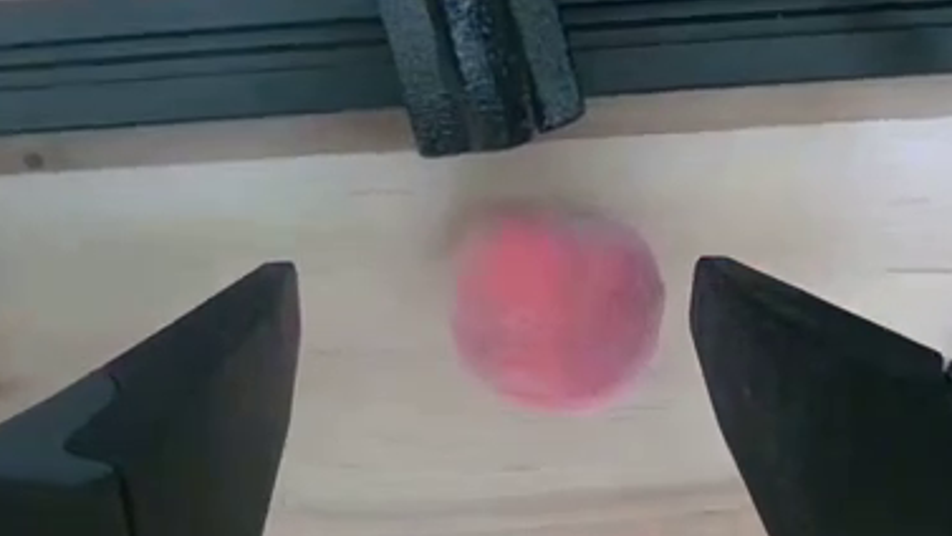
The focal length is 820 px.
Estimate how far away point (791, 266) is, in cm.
13.7
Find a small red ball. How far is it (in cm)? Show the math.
Location: (559, 281)
Endpoints: (456, 301), (660, 322)
Span in the image = sqrt((660 - 456)**2 + (322 - 301)**2) = 205 px
Actual span ~ 3.4 cm
Distance from the camera = focal length * actual span / span in the image = 820 * 3.4 / 205 = 13.6 cm
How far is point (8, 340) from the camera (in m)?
0.144
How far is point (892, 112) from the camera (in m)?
0.133
